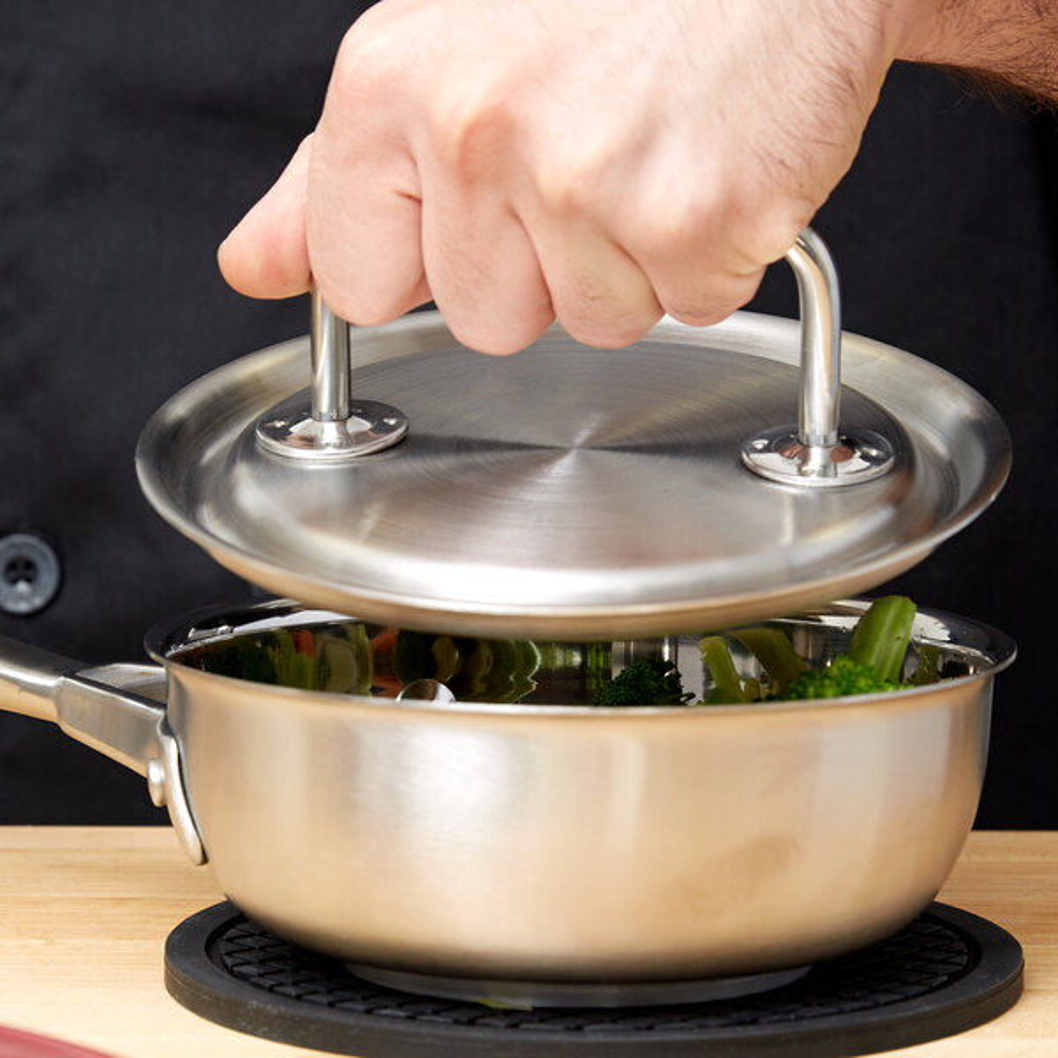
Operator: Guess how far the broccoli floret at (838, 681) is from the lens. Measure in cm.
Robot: 50 centimetres
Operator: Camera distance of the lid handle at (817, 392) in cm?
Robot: 50 centimetres
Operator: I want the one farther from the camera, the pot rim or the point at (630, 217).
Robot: The pot rim
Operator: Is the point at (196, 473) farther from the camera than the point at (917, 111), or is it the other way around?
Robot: The point at (917, 111)
